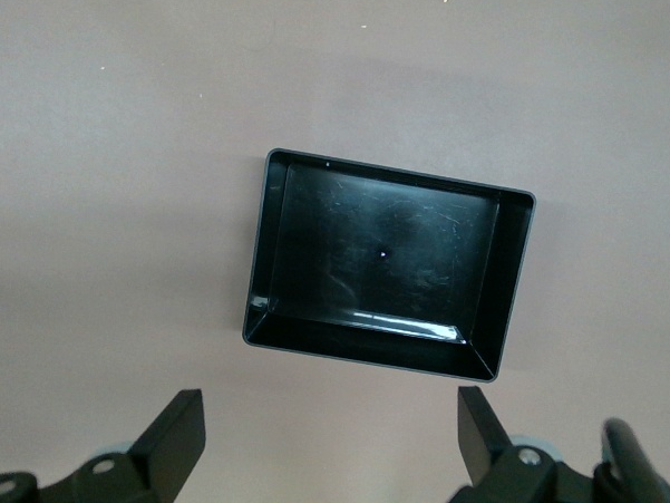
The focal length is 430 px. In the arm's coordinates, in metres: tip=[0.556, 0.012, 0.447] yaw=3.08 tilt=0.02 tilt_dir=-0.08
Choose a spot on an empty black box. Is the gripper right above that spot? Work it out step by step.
Empty black box: at (380, 259)
Going straight down, the gripper lands at: (355, 242)
Offset right in the image ≈ 0.035 m
Offset up in the image ≈ -0.024 m
Image right, in the arm's axes = (cos(yaw), sin(yaw)) = (cos(3.08), sin(3.08)) = (-0.998, 0.062)
Image up, in the arm's axes = (-sin(yaw), cos(yaw)) = (-0.062, -0.998)
Move = offset right * image right + offset up * image up = 0.035 * (-0.998, 0.062) + (-0.024) * (-0.062, -0.998) = (-0.033, 0.026) m
Target = tip + move = (0.556, 0.012) + (-0.033, 0.026) = (0.523, 0.038) m
Length of the move = sqrt((-0.033)^2 + 0.026^2) = 0.042 m
Lined up (within 0.02 m)? 0.042 >= 0.02, so no
